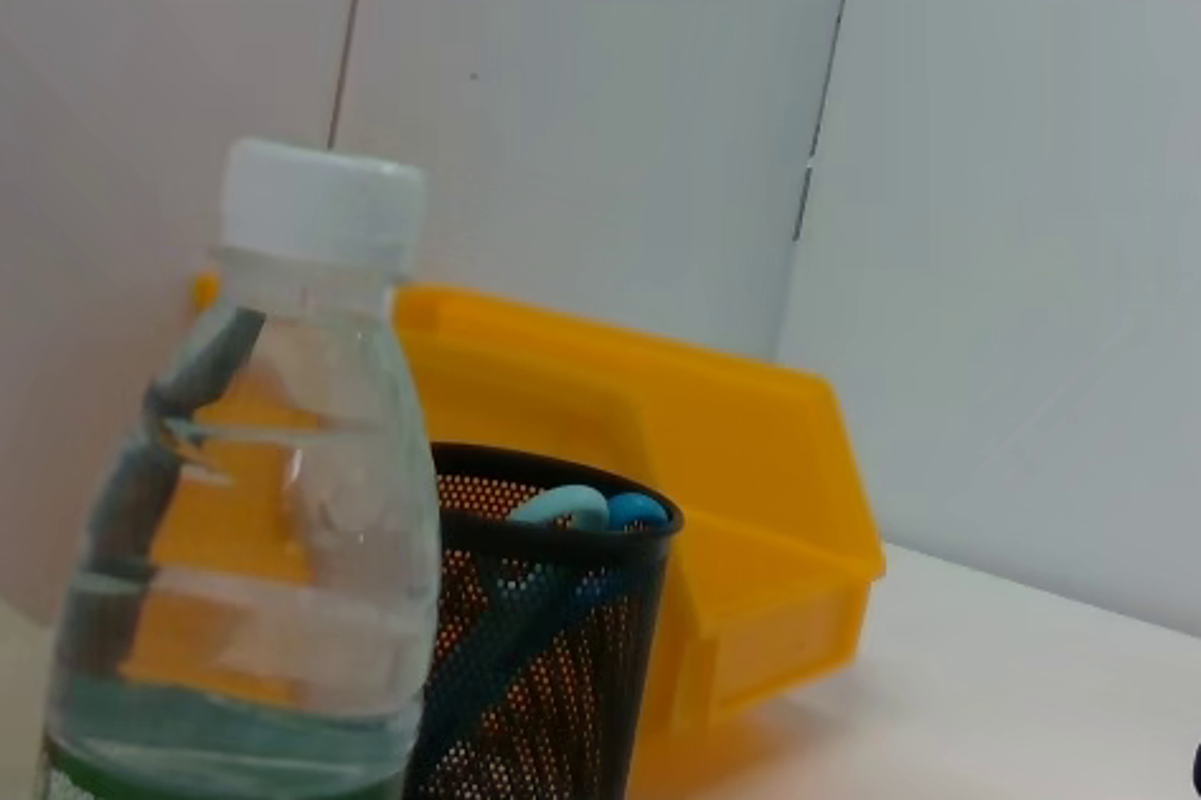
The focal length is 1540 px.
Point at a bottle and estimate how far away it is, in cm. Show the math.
Location: (245, 636)
Edge pixels: (92, 511), (437, 559)
Apparent size = sqrt((437 - 92)**2 + (559 - 511)**2) = 348 px
Physical size ~ 5.4 cm
Distance from the camera = focal length * physical size / apparent size = 1540 * 5.4 / 348 = 23.9 cm
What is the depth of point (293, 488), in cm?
23.7
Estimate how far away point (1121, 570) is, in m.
0.83
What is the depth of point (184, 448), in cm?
23.6
